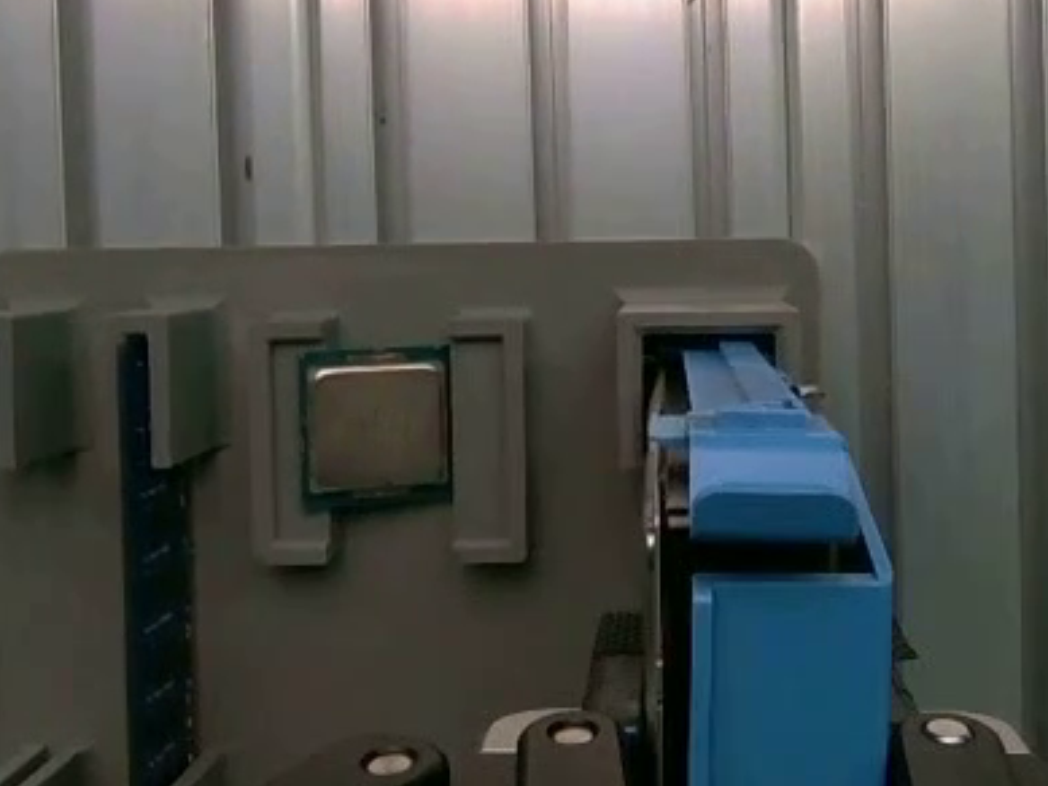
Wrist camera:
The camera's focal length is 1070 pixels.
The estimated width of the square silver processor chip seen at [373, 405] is 3 centimeters.
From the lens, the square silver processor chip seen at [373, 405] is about 25 centimeters away.
